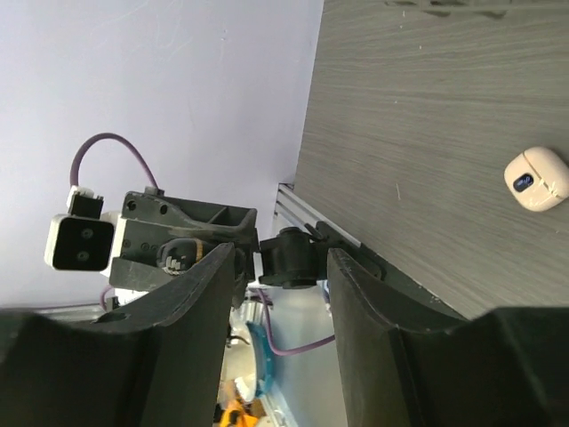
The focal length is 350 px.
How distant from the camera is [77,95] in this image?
607mm

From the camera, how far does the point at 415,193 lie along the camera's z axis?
17.60 inches

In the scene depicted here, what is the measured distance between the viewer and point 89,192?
288mm

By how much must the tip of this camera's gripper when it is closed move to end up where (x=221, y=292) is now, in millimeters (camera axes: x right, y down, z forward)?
(-19, 9, -29)

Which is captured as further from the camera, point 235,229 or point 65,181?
point 65,181

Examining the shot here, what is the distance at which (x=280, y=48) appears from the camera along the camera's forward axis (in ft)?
2.374

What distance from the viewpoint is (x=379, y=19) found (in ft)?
1.676

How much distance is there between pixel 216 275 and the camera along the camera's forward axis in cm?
11.1

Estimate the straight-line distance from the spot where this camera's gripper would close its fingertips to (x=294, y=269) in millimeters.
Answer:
352

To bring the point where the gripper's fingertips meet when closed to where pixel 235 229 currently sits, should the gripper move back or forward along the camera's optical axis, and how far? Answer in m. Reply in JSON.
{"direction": "forward", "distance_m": 0.049}

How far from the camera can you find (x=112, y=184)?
2.243ft

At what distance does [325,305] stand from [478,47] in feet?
1.538

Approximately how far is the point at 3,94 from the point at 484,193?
722 millimetres

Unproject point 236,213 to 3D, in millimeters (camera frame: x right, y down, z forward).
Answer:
(-37, 0, 261)

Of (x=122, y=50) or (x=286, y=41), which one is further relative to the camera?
(x=286, y=41)

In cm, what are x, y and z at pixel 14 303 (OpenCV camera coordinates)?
(-53.9, 18.0, 68.4)

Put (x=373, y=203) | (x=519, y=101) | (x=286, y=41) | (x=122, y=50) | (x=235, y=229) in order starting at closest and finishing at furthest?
(x=235, y=229) → (x=519, y=101) → (x=373, y=203) → (x=122, y=50) → (x=286, y=41)

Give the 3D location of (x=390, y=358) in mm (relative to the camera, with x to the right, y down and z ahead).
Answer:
(18, 25, 60)

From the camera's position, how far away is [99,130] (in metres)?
0.641

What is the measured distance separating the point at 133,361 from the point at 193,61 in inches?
27.83

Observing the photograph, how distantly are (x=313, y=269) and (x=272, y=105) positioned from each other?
1.344 feet

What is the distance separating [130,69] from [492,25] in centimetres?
57.1

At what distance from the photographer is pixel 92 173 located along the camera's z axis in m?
0.662

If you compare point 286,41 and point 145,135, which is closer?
point 145,135

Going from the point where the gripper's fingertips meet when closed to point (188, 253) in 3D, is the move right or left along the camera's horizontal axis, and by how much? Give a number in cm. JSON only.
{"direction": "left", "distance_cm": 4.6}

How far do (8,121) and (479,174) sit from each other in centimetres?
71.4

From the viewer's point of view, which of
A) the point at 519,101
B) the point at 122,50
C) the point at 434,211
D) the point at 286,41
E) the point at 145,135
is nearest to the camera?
the point at 519,101
